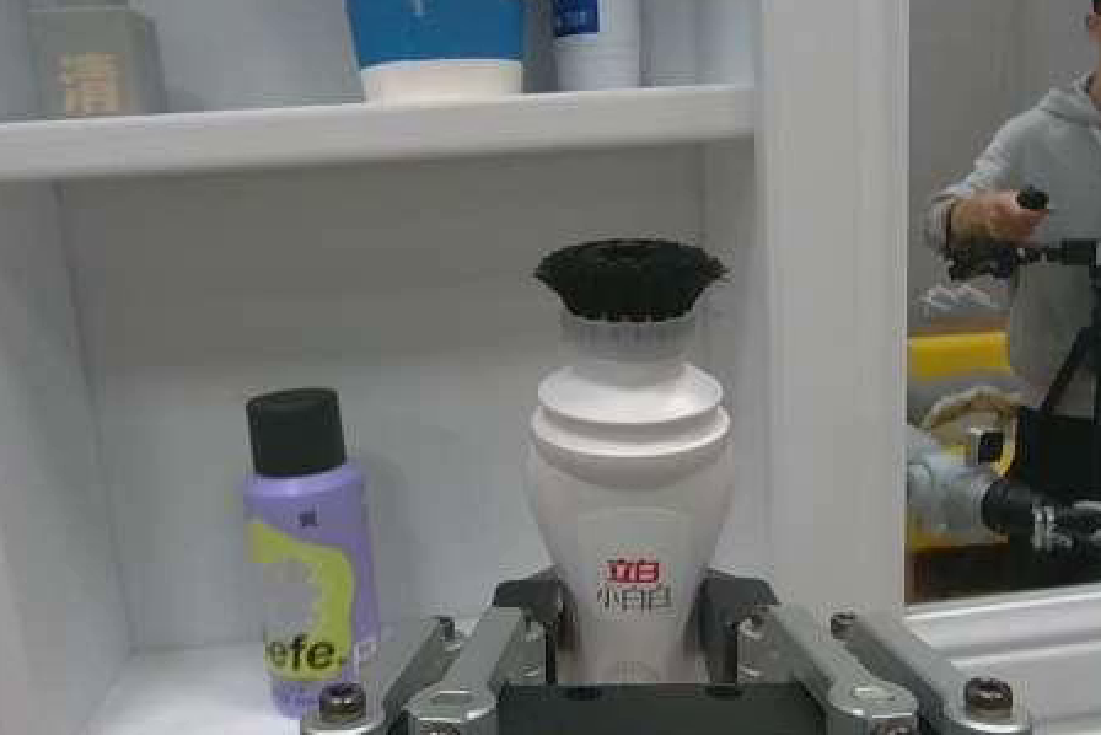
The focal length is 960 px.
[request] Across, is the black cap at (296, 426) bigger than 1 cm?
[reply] Yes.
